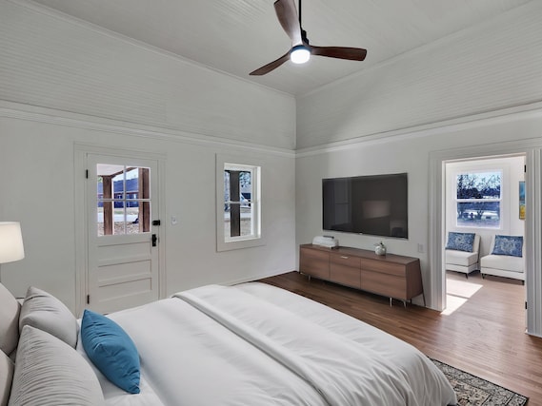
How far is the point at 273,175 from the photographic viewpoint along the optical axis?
5362 mm

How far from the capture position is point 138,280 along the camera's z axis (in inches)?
150

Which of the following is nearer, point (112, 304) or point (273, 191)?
point (112, 304)

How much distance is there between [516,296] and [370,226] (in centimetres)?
218

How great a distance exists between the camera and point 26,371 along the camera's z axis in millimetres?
990

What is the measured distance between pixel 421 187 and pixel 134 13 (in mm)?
4025

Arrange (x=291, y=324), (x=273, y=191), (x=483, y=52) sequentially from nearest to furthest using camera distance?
(x=291, y=324)
(x=483, y=52)
(x=273, y=191)

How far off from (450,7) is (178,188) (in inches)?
150

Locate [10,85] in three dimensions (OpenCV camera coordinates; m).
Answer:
(-2.66, -1.20, 2.91)

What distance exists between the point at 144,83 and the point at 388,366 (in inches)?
158

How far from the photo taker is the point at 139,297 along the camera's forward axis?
3.82 metres

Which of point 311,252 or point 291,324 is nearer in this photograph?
point 291,324

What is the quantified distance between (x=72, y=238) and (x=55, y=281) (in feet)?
1.63

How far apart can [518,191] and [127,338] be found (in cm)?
662

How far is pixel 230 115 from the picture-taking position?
473 centimetres

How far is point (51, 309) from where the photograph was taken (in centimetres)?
157

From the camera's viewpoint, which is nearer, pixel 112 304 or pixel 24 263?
pixel 24 263

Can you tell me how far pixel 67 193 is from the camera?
323cm

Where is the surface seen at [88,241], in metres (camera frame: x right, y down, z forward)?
(-2.15, 0.45, 3.39)

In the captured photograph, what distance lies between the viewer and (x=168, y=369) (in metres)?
1.37

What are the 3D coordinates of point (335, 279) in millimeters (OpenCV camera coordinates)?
(976, 1159, 4553)

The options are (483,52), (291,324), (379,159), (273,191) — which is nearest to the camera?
(291,324)

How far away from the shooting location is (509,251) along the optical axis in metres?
5.28
